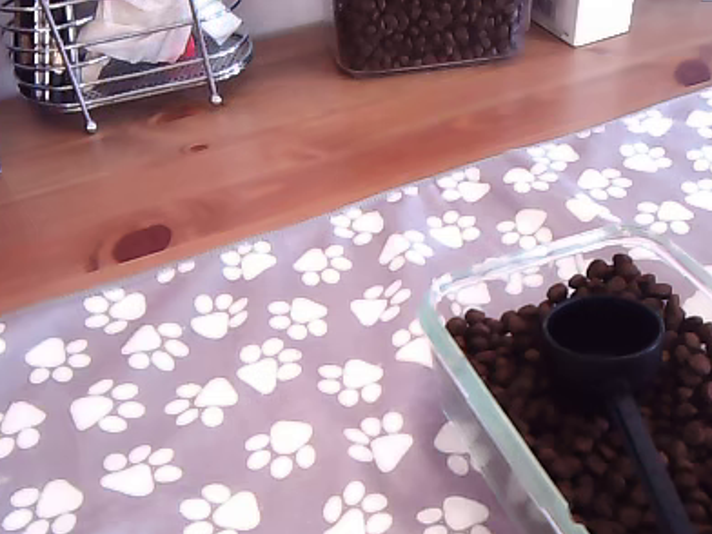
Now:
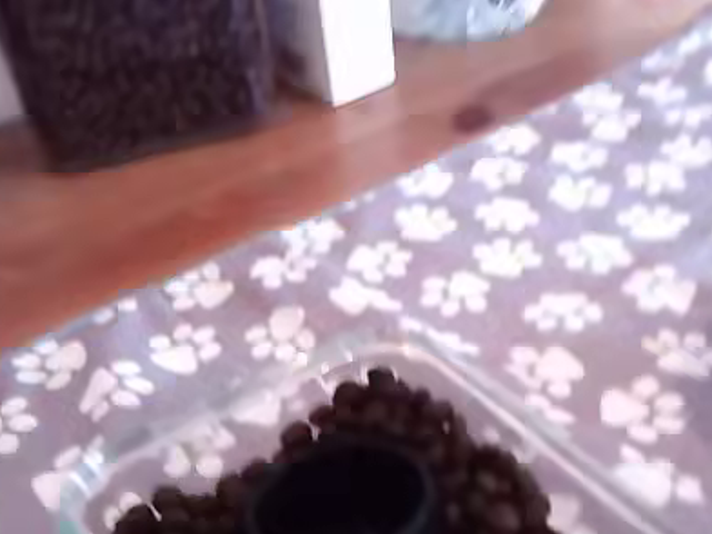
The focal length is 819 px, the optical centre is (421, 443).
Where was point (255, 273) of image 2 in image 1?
[507, 179]
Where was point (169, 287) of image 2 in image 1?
[441, 181]
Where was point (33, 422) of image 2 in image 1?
[348, 264]
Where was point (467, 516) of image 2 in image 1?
[674, 360]
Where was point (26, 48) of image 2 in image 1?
out of view
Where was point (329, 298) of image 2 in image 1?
[565, 207]
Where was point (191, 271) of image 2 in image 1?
[457, 171]
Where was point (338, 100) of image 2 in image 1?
[578, 41]
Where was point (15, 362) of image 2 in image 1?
[332, 220]
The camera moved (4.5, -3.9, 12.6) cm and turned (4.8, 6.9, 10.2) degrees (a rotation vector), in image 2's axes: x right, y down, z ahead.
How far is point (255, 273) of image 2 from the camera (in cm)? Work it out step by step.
Same point in image 1: (507, 179)
Lens distortion: small
Corrected for the turn = (507, 179) rotated by (-4.8, -6.9, -10.2) degrees = (367, 251)
Parallax in x = 367 - 255 = 112 px
Pixels from centre = 367 - 421 = -54 px
Depth = (focal length · move right - pixels from centre · move ahead) / parallax = (819 · 4.5 - (-54) · 12.6) / 112 = (3685.5 - (-680.4)) / 112 = 4365.9 / 112 = 39.0 cm
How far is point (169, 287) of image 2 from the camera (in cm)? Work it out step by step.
Same point in image 1: (441, 181)
Lens distortion: small
Corrected for the turn = (441, 181) rotated by (-4.8, -6.9, -10.2) degrees = (303, 262)
Parallax in x = 303 - 169 = 134 px
Pixels from centre = 303 - 421 = -118 px
Depth = (focal length · move right - pixels from centre · move ahead) / parallax = (819 · 4.5 - (-118) · 12.6) / 134 = (3685.5 - (-1486.8)) / 134 = 5172.3 / 134 = 38.6 cm
